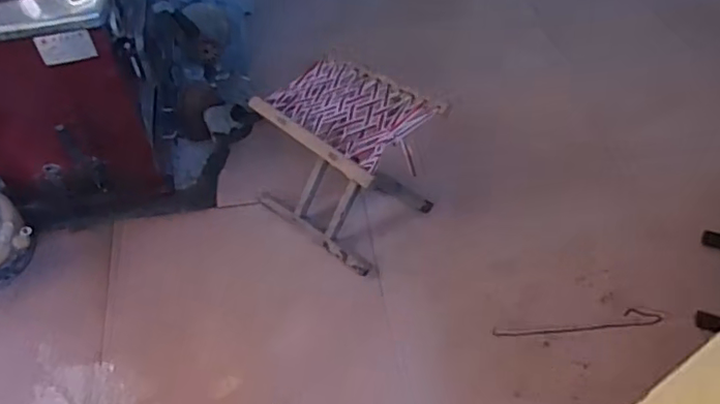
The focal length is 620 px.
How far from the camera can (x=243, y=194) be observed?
1512 millimetres

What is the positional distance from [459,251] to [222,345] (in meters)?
0.590

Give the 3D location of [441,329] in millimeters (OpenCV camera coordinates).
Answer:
(168, 277, 1340)

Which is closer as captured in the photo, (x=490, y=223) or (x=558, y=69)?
(x=490, y=223)

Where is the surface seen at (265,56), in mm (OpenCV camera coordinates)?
(-277, -409, 1770)

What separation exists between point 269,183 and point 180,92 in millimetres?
373

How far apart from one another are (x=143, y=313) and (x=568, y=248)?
975 millimetres

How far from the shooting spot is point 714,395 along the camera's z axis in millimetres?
436

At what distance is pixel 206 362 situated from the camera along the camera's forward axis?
1.335 metres

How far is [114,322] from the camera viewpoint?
1297 millimetres

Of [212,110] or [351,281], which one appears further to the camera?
[212,110]

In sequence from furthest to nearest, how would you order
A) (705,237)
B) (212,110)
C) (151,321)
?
1. (212,110)
2. (705,237)
3. (151,321)

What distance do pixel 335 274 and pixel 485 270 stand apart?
1.117ft

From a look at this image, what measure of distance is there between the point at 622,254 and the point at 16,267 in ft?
4.560

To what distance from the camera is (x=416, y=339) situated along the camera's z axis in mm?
1318

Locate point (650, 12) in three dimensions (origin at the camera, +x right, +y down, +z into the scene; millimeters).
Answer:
(808, -528, 1931)

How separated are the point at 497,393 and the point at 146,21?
1051mm

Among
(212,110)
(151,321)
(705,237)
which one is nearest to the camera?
(151,321)

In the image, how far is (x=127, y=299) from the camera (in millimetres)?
1325

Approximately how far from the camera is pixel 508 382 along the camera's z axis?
126.7 centimetres

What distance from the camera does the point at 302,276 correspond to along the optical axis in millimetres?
1413

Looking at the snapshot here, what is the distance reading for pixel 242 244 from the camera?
144.1 centimetres
